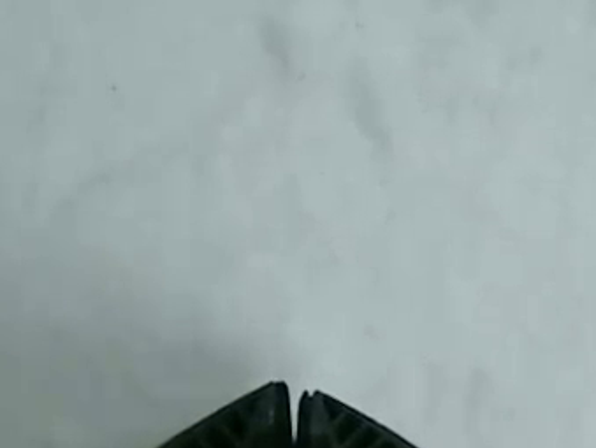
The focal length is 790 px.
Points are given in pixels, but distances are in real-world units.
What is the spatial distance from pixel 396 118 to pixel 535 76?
0.03 meters

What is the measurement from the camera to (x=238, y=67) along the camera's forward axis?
14.7 cm

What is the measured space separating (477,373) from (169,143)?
73 millimetres

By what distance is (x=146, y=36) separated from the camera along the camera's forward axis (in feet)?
0.48

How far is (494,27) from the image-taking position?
0.16m

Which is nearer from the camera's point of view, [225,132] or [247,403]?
[247,403]

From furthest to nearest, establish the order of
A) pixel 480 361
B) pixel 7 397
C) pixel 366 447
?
pixel 480 361
pixel 7 397
pixel 366 447

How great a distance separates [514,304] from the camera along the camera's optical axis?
156 mm

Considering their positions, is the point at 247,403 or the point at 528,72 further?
the point at 528,72

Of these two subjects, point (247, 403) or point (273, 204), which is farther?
point (273, 204)

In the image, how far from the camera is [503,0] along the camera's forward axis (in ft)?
0.53

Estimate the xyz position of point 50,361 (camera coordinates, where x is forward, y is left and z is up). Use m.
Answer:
(0.134, 0.041, -0.023)

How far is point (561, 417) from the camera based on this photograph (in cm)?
15.7

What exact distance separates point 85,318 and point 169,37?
52 mm

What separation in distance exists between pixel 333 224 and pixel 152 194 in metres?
0.03

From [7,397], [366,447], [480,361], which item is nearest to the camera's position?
[366,447]

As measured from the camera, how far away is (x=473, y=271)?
0.15m

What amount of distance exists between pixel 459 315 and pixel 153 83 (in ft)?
0.23

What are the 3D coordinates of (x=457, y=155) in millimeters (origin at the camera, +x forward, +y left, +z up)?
(155, -31, 13)

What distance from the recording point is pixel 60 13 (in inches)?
5.63

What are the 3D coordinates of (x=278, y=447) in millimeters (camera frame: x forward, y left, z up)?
(119, 3, -34)

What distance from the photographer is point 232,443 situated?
0.11 m

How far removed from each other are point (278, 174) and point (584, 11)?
0.07 metres
